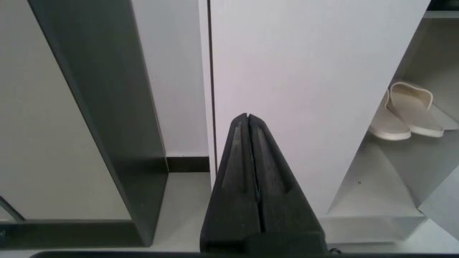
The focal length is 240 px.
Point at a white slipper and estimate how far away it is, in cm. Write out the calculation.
Location: (410, 102)
Opposite edges: (393, 84), (442, 134)
Size in the image = sqrt((442 - 393)**2 + (134 - 84)**2) = 70 px
Physical size ~ 13.8 cm
Distance from the camera = focal length * physical size / size in the image = 240 * 13.8 / 70 = 47.3 cm
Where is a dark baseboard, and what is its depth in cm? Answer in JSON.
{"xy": [182, 164], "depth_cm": 80.4}
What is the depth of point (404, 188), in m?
0.605
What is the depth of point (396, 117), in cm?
46.1
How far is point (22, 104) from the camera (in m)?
0.336
